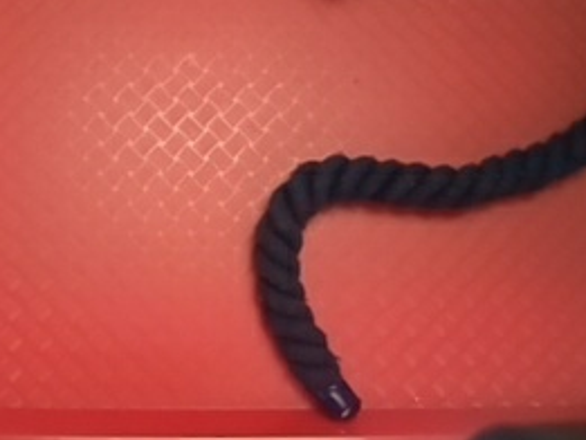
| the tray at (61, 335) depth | 27 centimetres. |
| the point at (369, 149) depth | 30 centimetres. |
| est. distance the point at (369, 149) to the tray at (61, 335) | 14 centimetres. |
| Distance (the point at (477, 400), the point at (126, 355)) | 14 centimetres. |
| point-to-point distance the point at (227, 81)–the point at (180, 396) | 12 centimetres. |
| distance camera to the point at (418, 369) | 29 centimetres. |
